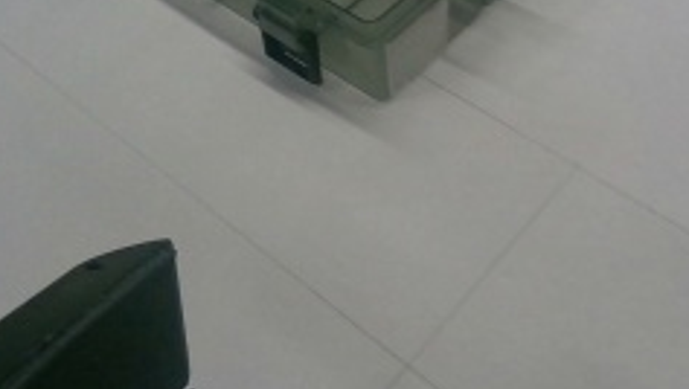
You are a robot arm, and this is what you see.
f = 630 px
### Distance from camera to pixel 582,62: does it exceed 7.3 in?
yes

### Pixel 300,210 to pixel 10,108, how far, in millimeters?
Just about 129 mm.

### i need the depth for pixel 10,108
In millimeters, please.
Looks like 269 mm.

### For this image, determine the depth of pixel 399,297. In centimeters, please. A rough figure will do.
I'd estimate 20 cm.

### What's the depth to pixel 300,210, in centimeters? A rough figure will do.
The depth is 22 cm.

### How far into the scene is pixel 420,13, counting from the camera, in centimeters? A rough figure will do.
22 cm from the camera.

